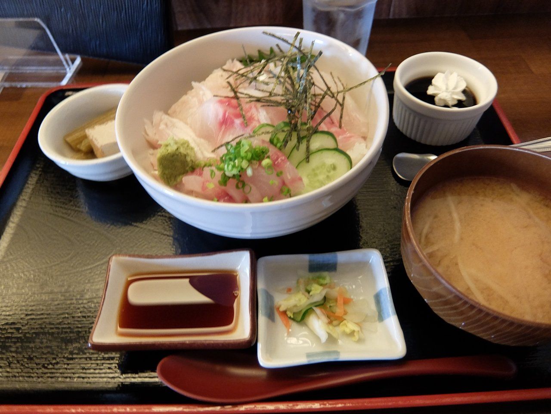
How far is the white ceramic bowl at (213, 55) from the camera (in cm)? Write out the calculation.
Opposite edges: (115, 128), (387, 128)
True span ≈ 18.3 cm
Span in the image = 387 - 115 = 272 px
Focal length ≈ 450 px
Depth = focal length × true span / span in the image = 450 × 18.3 / 272 = 30.3 cm
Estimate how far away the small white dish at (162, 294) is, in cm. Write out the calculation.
Opposite edges: (100, 302), (255, 300)
True span ≈ 9.2 cm
Span in the image = √((255 - 100)² + (302 - 300)²) = 155 px
Depth = focal length × true span / span in the image = 450 × 9.2 / 155 = 26.7 cm
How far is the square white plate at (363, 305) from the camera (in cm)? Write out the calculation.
Opposite edges: (257, 333), (403, 333)
True span ≈ 8.6 cm
Span in the image = 403 - 257 = 146 px
Depth = focal length × true span / span in the image = 450 × 8.6 / 146 = 26.5 cm
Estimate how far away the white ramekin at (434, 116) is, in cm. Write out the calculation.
Opposite edges: (393, 88), (498, 88)
True span ≈ 8.1 cm
Span in the image = 498 - 393 = 105 px
Depth = focal length × true span / span in the image = 450 × 8.1 / 105 = 34.7 cm
